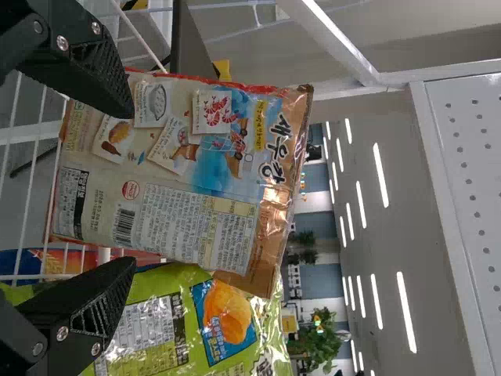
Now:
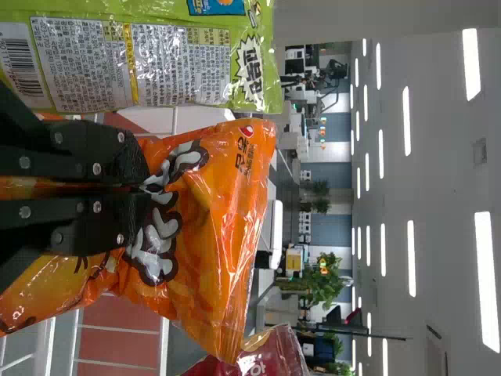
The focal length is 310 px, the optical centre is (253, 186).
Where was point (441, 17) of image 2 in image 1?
[398, 97]
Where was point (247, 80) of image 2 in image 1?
out of view
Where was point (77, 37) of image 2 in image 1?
out of view
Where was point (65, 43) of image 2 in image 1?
out of view
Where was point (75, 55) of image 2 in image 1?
out of view
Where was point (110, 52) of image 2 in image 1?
out of view
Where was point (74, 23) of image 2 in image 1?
out of view
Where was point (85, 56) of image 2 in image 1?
out of view
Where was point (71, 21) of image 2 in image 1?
out of view
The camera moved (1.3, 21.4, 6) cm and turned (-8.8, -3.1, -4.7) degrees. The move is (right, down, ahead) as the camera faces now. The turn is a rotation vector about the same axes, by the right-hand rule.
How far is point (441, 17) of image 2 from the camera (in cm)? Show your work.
Match in image 1: (398, 97)
Lens distortion: small
Corrected for the turn = (398, 97) rotated by (8.8, 3.1, 4.7) degrees = (438, 54)
Disparity in y = 54 - 17 = 37 px
Pixels from centre = 54 - 186 = -132 px
Depth = (focal length · move down - pixels from centre · move ahead) / disparity = (310 · 21.4 - (-132) · 6) / 37 = (6634 - (-792)) / 37 = 7426 / 37 = 200.7 cm
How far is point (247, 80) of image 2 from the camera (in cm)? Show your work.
Match in image 1: out of view, so can't triangulate
Estimated depth ≈ 23.1 cm
